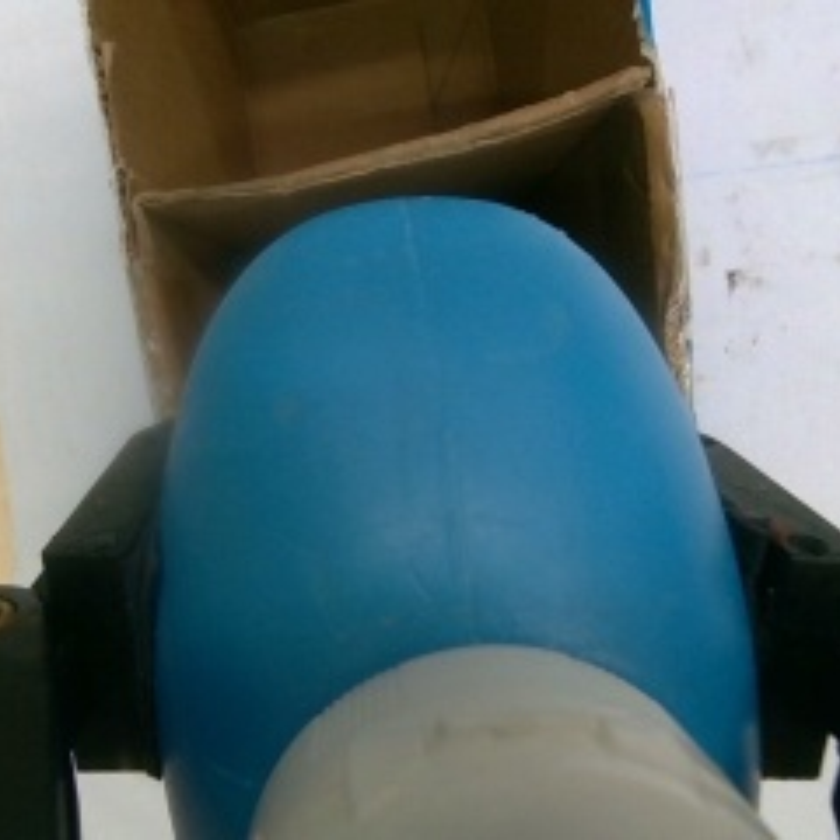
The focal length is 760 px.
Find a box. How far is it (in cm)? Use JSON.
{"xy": [299, 106], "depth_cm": 29.2}
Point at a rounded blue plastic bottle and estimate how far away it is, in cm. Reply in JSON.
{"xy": [439, 488], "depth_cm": 7.0}
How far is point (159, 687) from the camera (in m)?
0.08
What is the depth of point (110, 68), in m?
0.14
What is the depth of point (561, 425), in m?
0.07
